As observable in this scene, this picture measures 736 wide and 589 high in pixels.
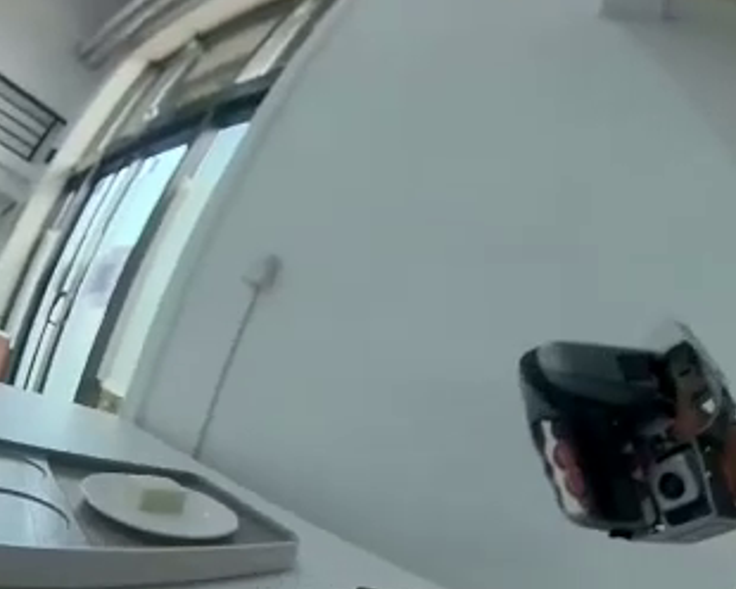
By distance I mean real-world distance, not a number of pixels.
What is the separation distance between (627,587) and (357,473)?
0.522 metres

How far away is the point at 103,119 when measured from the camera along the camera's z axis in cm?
402.2

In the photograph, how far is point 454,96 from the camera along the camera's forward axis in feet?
3.464

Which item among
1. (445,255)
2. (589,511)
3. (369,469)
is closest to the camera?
(589,511)

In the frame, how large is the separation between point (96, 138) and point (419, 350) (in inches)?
201.93

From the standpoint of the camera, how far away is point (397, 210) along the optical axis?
91.1 cm

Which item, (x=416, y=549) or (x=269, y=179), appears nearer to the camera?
(x=416, y=549)

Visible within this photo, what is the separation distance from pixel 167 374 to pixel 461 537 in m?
0.905

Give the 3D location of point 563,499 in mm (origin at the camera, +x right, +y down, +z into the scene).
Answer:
(122, 115, 177)

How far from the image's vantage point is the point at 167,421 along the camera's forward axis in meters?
0.867

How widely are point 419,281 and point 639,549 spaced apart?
2.138ft

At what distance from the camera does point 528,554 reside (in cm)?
45.5

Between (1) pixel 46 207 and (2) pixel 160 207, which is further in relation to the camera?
(1) pixel 46 207

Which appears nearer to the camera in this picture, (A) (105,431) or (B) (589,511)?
(B) (589,511)

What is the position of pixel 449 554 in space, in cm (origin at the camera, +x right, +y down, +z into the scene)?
(15.1, 42.9, 49.4)

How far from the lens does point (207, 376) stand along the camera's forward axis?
2.905 feet

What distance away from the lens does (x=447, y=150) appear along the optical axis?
0.951 meters

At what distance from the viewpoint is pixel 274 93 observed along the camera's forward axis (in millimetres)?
1466

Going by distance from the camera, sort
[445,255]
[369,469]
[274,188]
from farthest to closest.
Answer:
1. [274,188]
2. [445,255]
3. [369,469]

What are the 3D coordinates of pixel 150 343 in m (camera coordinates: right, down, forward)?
(-0.680, 0.119, 1.020)

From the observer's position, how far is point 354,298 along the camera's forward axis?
0.831m

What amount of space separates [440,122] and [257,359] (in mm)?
806

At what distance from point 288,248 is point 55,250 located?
313.0 cm
